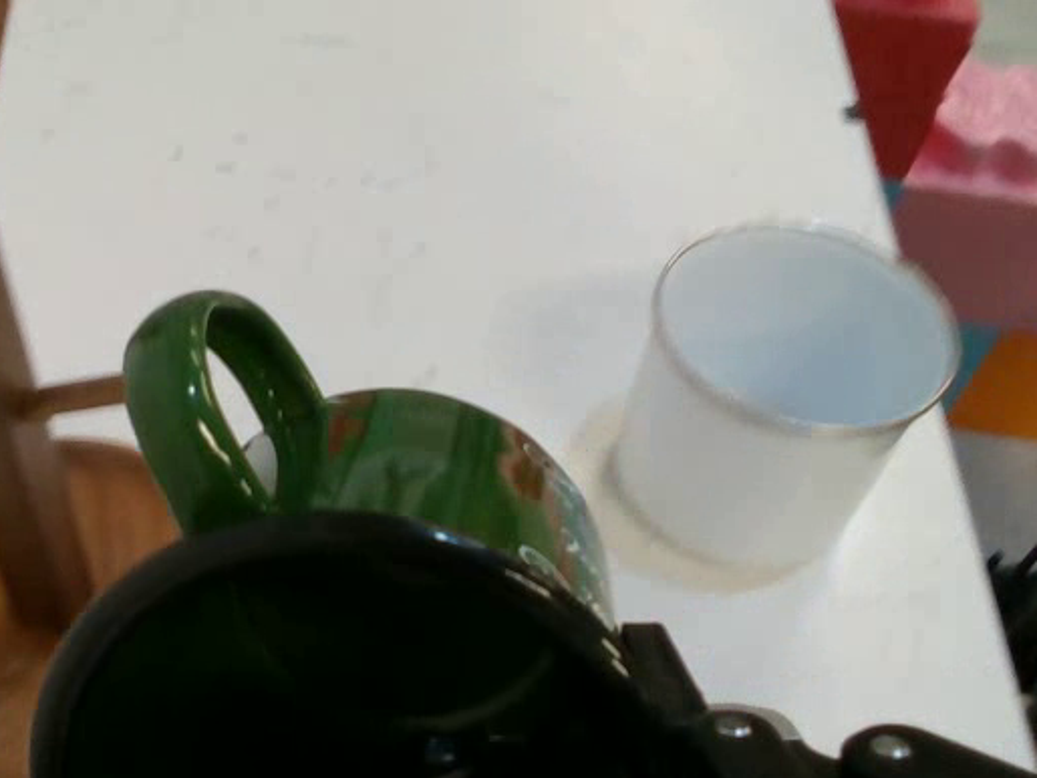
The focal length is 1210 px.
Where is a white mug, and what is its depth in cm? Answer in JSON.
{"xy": [802, 343], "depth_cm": 48.6}
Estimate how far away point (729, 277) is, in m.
0.482
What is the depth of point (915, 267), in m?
1.126
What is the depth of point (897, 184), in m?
1.053
